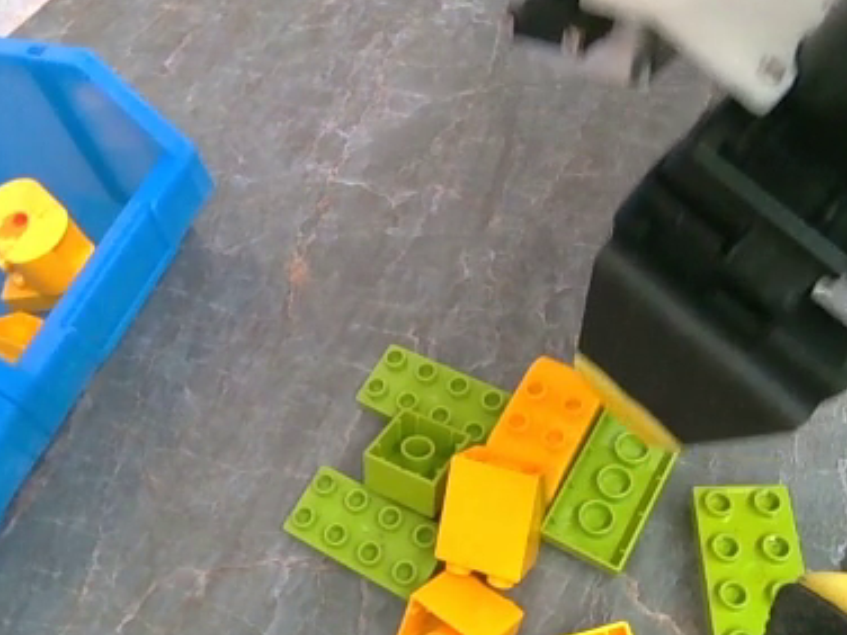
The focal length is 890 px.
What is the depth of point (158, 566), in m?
0.377
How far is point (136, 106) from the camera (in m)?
0.423
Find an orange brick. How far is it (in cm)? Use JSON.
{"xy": [460, 624], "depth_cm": 30.3}
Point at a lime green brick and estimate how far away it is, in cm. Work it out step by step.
Pixel: (604, 501)
Edge pixels: (570, 473), (650, 513)
Size in pixels = √((650 − 570)² + (513 − 473)²) = 89 px
True size ≈ 3.2 cm
Depth = focal length × true size ÷ size in pixels = 890 × 3.2 ÷ 89 = 32.0 cm
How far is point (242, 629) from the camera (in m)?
0.352
